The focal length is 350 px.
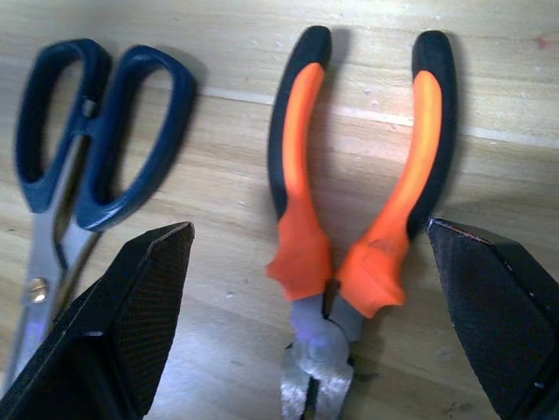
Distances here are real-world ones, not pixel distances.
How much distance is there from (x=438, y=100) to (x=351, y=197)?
0.041 metres

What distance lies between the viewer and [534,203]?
107mm

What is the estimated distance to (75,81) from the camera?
0.164 m

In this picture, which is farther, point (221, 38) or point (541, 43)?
point (221, 38)

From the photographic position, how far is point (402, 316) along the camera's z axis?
0.113 meters

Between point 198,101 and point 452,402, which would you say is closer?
point 452,402

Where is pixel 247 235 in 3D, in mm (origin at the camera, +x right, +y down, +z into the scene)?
(-11, 10, 132)

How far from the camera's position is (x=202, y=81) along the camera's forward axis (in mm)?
146

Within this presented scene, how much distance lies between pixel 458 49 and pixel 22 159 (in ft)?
0.606

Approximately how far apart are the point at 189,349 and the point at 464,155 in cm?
12.1

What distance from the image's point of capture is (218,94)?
0.143 m

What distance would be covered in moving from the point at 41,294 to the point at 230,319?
82 mm

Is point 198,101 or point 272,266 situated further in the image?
point 198,101

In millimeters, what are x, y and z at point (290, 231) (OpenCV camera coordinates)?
(5, 7, 110)

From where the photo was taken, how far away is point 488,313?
0.072 metres

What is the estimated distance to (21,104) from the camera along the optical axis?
6.23 inches

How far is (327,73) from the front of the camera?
0.429 ft

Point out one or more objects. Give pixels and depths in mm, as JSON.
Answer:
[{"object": "pliers", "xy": [389, 226], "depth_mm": 104}, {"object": "scissors", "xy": [83, 149], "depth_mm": 147}]
